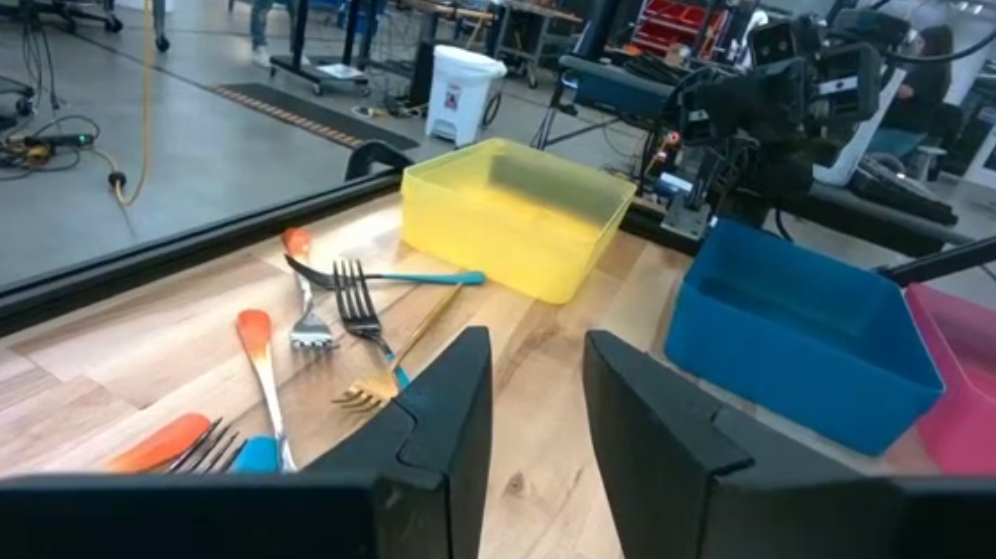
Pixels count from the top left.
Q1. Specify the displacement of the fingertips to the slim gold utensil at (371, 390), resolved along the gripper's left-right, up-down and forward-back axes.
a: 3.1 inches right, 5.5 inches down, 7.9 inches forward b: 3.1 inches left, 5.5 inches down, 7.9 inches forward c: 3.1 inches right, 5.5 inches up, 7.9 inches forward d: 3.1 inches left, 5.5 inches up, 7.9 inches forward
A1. b

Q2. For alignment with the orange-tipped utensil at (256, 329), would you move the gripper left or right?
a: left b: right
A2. a

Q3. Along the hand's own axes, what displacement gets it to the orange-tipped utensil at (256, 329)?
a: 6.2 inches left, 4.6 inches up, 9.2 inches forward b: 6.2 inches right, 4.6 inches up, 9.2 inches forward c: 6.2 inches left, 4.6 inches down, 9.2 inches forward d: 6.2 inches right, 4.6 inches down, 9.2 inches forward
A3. c

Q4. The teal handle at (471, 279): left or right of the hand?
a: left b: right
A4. a

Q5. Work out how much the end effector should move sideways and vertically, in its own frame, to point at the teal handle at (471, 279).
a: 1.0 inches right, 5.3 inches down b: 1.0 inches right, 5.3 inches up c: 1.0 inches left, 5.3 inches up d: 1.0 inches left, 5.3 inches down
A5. d

